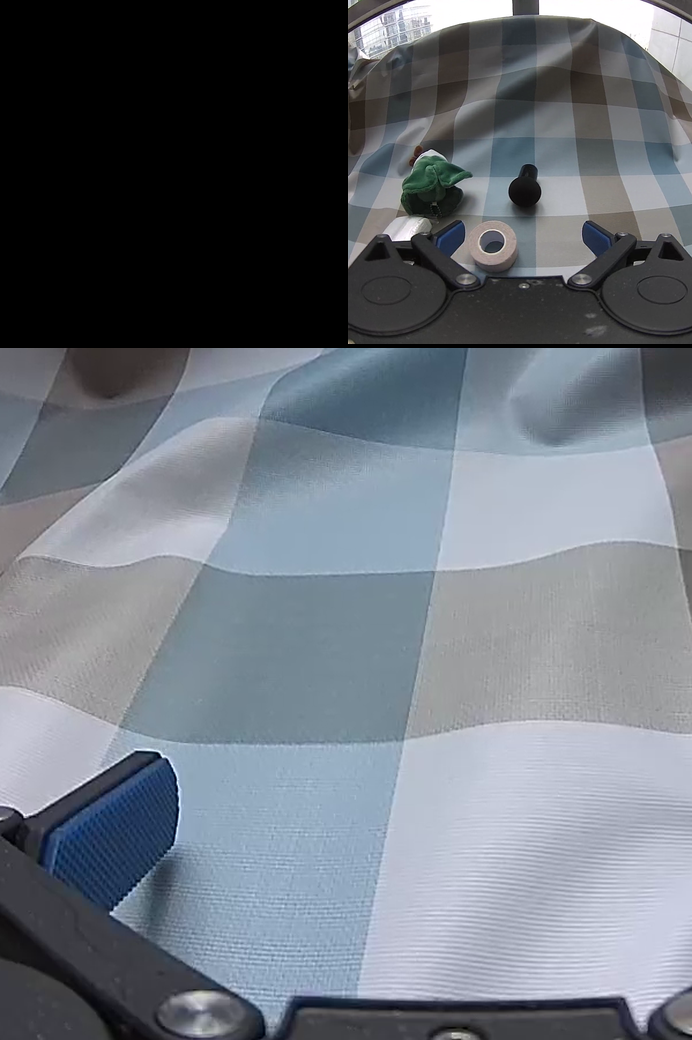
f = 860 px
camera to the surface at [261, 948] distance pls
About 136 millimetres

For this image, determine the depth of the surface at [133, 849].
About 131 millimetres

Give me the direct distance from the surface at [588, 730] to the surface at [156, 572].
About 123 millimetres

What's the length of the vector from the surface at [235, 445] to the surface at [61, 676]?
About 103 millimetres

